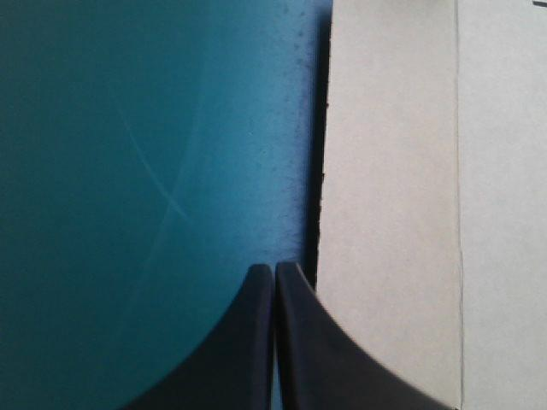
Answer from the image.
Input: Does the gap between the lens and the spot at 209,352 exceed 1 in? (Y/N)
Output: Y.
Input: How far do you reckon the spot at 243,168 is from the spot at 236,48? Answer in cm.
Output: 7.9 cm.
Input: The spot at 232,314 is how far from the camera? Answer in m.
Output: 0.088 m.
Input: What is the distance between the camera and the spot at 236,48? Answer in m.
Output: 0.273 m.
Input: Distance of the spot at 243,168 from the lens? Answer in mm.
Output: 261 mm.
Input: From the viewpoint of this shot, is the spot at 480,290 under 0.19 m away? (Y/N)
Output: N.
